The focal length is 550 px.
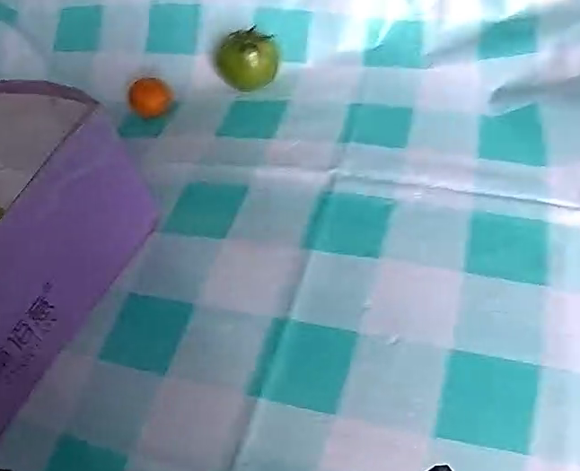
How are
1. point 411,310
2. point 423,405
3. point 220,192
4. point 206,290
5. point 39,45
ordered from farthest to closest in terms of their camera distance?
1. point 39,45
2. point 220,192
3. point 206,290
4. point 411,310
5. point 423,405

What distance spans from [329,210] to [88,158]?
0.568ft

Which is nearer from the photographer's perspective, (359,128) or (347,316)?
(347,316)

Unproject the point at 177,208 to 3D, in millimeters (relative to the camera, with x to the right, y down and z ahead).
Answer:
(-89, -23, 439)

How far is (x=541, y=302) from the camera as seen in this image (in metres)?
0.326

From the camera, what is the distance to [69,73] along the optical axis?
56.6cm

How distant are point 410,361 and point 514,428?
0.074m

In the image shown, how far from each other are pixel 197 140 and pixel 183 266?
14.5 cm

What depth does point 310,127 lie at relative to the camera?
47.2cm

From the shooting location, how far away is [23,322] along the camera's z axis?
32.7cm

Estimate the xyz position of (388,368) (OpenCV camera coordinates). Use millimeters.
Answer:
(59, 77, 317)

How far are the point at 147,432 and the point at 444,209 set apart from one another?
9.96 inches

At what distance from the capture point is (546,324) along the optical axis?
316mm

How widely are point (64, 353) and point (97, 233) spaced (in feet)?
0.295

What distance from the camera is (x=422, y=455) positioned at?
27.9 cm

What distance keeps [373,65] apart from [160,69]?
0.218m

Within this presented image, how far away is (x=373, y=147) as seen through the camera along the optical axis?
442mm

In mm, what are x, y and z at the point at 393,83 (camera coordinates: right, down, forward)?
(96, -141, 492)

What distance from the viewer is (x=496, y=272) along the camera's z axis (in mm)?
347

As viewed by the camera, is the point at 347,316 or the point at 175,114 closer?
the point at 347,316

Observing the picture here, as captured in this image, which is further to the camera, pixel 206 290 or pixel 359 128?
pixel 359 128

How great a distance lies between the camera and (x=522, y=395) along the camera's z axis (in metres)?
0.290

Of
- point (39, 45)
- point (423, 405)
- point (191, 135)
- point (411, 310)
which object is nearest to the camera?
point (423, 405)
